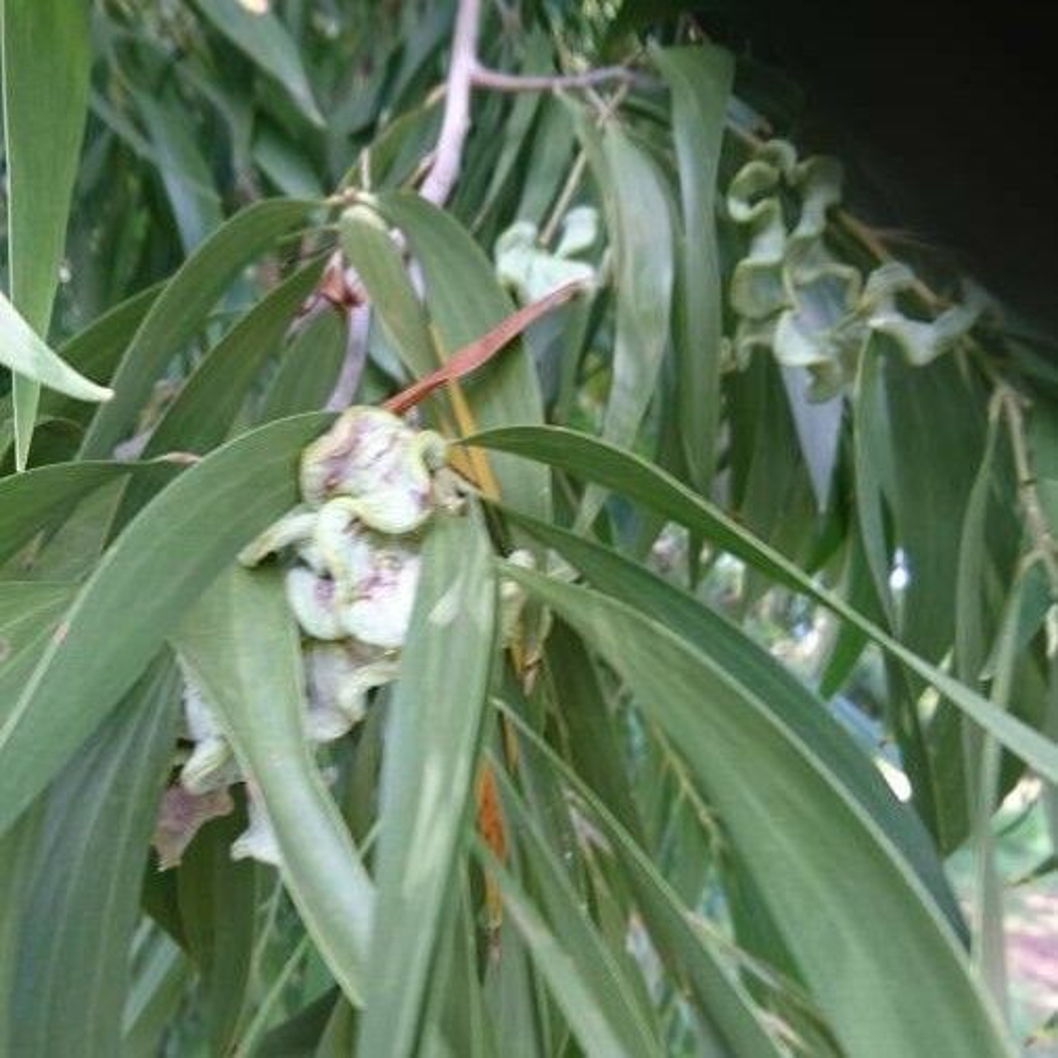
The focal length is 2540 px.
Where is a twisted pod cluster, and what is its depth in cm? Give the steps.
Pixel: (331, 596)
Edges: (176, 860), (410, 429)
Span in the image = sqrt((410 - 176)^2 + (860 - 429)^2) = 490 px
Actual span ≈ 10.3 cm
Depth = focal length * actual span / span in the image = 2540 * 10.3 / 490 = 53.4 cm
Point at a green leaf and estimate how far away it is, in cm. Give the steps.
Pixel: (766, 686)
Edges: (519, 519), (962, 925)
Span in the image = sqrt((962 - 519)^2 + (925 - 519)^2) = 601 px
Actual span ≈ 13.0 cm
Depth = focal length * actual span / span in the image = 2540 * 13.0 / 601 = 54.9 cm
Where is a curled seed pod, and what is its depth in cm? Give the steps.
Pixel: (375, 469)
Edges: (306, 448), (431, 486)
Span in the image = sqrt((431 - 306)^2 + (486 - 448)^2) = 131 px
Actual span ≈ 2.8 cm
Depth = focal length * actual span / span in the image = 2540 * 2.8 / 131 = 54.3 cm
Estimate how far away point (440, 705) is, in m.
0.493
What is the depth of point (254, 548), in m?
0.532
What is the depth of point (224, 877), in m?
0.625
